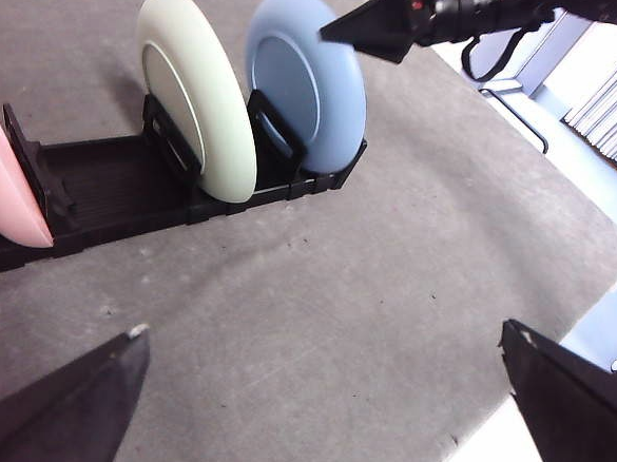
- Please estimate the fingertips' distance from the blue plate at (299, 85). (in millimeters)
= 394
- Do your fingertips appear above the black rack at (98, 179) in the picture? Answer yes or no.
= no
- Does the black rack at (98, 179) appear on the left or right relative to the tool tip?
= left
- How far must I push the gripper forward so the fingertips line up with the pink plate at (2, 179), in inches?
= 6.6
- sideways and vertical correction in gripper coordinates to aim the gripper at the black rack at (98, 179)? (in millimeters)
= 224 left, 56 down
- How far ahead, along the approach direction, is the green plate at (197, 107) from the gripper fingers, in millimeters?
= 269
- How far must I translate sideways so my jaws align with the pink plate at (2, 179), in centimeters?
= 19.0 left
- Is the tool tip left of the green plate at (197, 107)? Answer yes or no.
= no
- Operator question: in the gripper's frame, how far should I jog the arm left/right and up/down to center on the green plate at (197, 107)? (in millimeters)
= 99 left, 25 up
